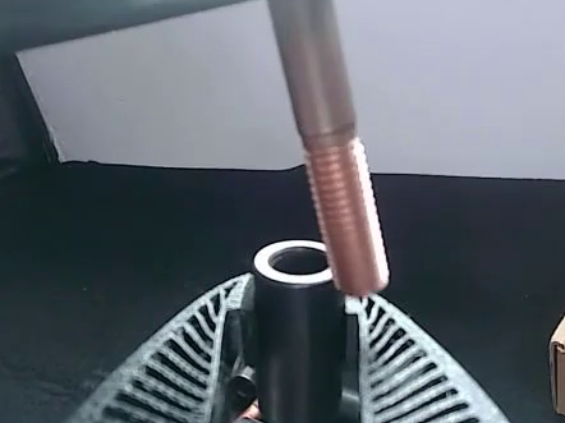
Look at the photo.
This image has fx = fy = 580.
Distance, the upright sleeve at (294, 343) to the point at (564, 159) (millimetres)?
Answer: 421 mm
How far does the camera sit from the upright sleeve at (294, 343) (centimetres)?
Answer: 12.0 cm
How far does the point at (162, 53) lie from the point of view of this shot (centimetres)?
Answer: 65.1 cm
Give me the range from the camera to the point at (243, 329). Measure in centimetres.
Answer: 12.0 cm
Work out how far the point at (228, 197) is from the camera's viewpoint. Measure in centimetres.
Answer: 62.8 cm
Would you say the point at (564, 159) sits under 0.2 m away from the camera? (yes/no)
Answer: No
